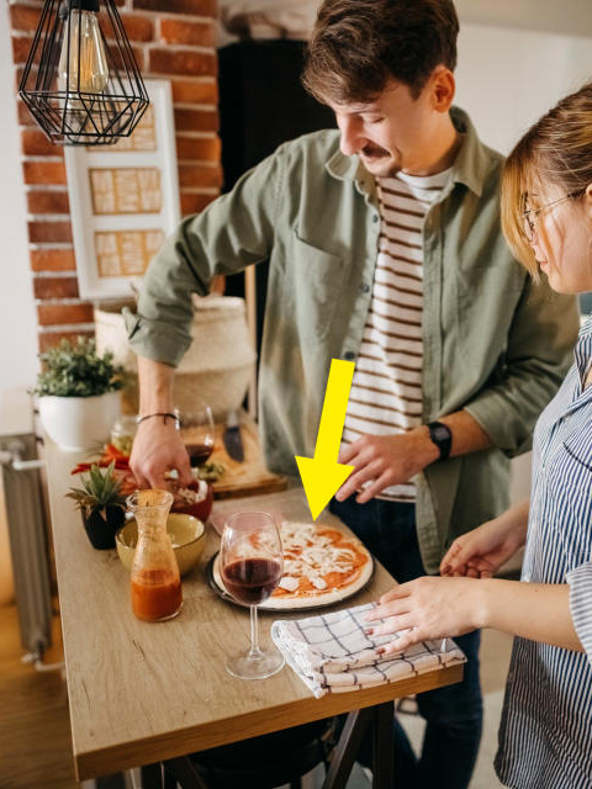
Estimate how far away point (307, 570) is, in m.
1.296
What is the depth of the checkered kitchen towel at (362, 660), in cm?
105.5
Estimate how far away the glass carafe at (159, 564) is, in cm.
113.9
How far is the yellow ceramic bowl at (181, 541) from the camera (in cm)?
128.2
